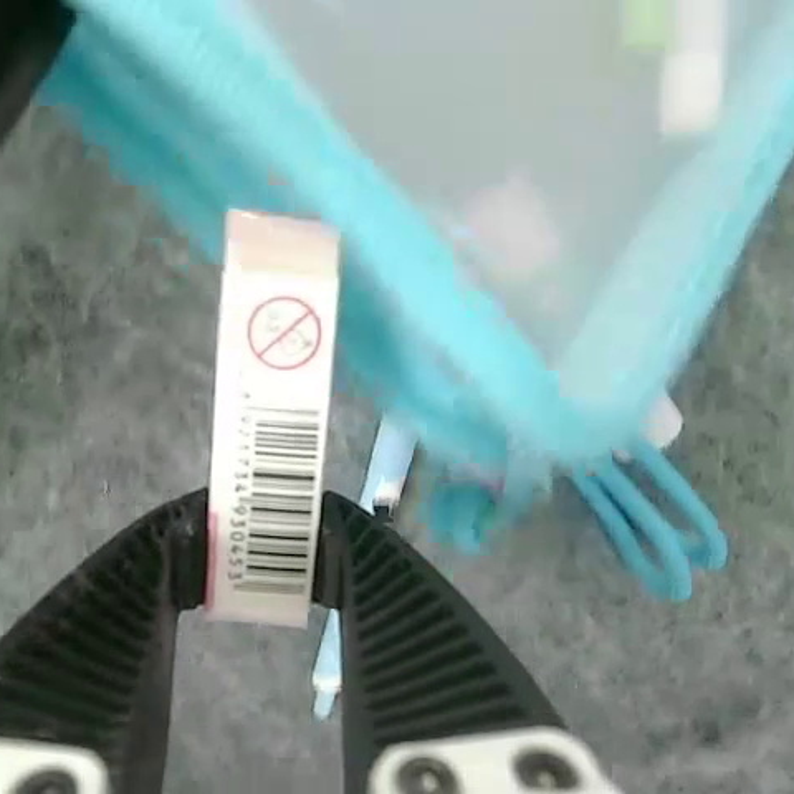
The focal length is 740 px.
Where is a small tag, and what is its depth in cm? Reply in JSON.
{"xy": [282, 260], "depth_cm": 9.9}
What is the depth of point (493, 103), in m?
0.195
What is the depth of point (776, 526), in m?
0.226
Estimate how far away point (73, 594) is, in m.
0.099
